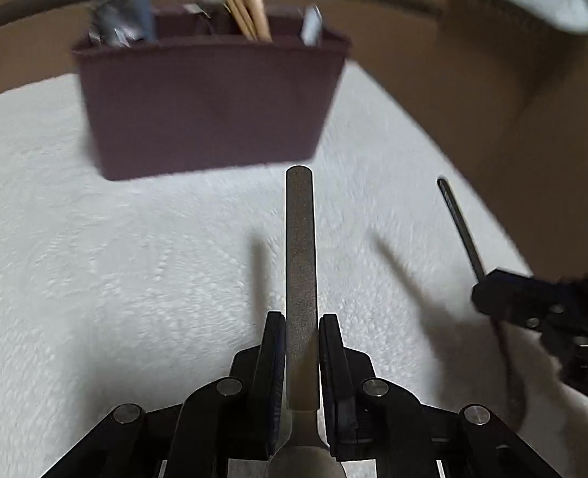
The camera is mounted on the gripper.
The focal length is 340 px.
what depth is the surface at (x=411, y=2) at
Close to 39.2 centimeters.
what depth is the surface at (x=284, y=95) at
Close to 21.3 centimeters.
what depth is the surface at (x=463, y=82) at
Close to 54.9 centimeters.
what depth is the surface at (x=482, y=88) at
Close to 57.5 centimeters.
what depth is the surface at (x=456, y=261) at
Close to 23.7 centimeters.
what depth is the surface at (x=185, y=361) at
Close to 15.9 centimeters.
